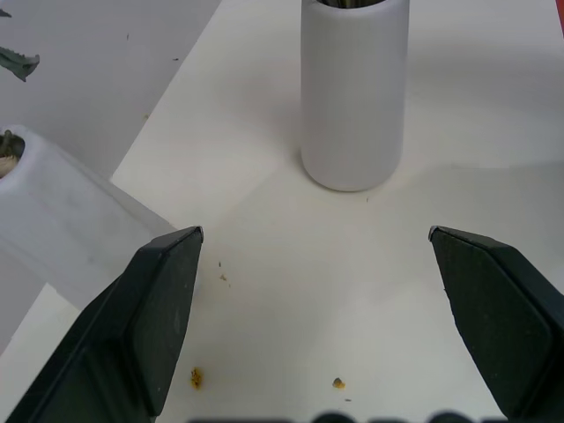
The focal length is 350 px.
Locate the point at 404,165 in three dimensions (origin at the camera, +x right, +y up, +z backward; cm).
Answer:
(10.0, 3.9, -28.3)

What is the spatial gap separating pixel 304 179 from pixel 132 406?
0.240 m

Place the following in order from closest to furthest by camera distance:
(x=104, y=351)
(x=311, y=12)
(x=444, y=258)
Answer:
(x=104, y=351)
(x=444, y=258)
(x=311, y=12)

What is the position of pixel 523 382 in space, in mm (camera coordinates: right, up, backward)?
(46, -32, -65)

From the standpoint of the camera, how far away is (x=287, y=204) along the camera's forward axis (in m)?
0.282

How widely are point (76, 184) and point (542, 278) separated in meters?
0.169

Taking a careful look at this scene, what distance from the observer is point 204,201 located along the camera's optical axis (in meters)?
0.296

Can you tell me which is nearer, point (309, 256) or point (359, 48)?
point (359, 48)

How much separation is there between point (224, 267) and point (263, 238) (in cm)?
3.7

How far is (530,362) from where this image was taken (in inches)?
2.48

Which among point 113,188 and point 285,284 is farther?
point 285,284

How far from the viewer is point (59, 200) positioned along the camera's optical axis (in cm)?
14.7

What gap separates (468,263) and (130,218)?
16.2 centimetres

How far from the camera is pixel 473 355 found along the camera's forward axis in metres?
0.082

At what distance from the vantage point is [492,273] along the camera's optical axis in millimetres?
74

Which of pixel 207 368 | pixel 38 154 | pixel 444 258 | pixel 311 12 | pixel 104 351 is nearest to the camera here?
pixel 104 351

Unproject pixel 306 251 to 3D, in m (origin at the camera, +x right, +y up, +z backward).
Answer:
(0.018, -0.028, -0.258)

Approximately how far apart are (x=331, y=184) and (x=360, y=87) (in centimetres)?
8.6

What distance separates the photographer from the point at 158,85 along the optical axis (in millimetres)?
391

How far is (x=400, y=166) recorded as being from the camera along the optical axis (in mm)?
283

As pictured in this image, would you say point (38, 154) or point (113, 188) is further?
point (113, 188)

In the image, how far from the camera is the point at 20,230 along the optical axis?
0.467ft

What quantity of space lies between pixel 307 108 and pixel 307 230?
9.1cm
